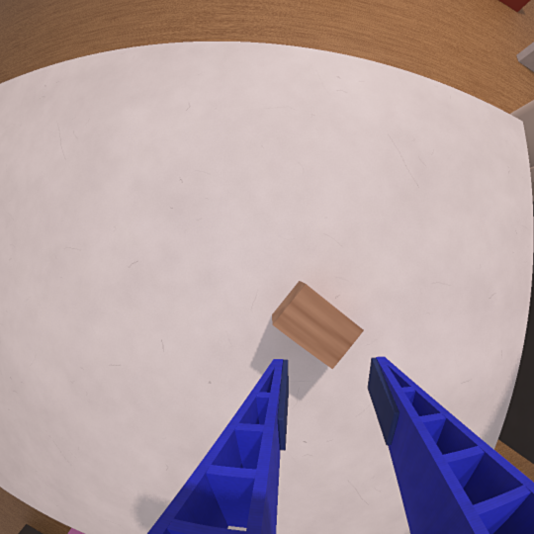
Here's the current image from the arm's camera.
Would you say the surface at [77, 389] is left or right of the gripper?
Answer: Left!
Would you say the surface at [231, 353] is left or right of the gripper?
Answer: Left!
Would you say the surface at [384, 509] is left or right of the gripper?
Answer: Right!
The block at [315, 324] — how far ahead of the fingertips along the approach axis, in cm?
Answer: Something like 6.0 cm.
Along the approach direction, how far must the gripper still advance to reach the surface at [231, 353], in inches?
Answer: About 3.1 in.
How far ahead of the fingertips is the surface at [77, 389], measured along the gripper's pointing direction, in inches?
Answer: About 2.2 in along the axis.
